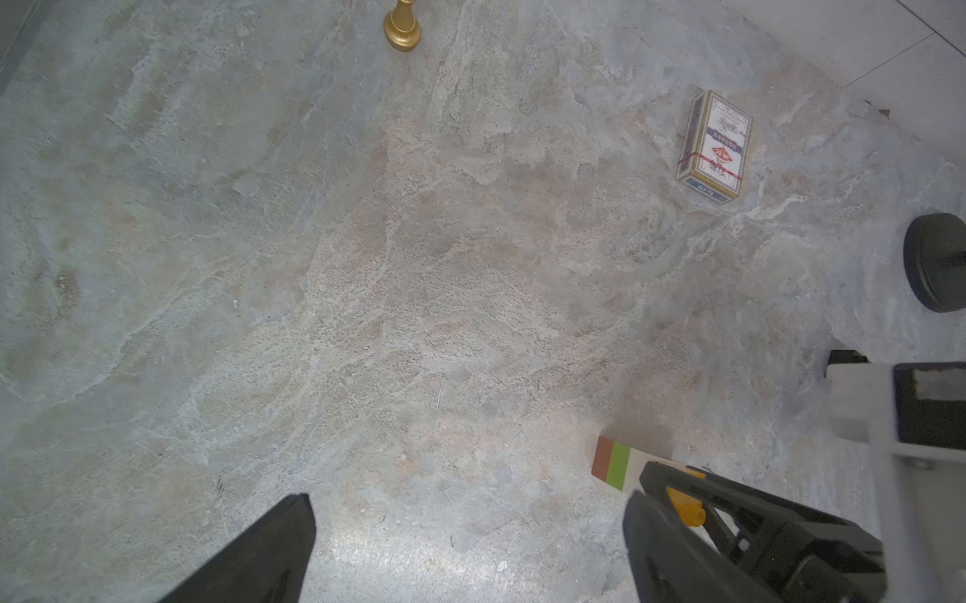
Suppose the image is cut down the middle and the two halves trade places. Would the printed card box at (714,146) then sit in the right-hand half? no
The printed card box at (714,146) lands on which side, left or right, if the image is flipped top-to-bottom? right
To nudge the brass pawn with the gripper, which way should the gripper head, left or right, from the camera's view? left
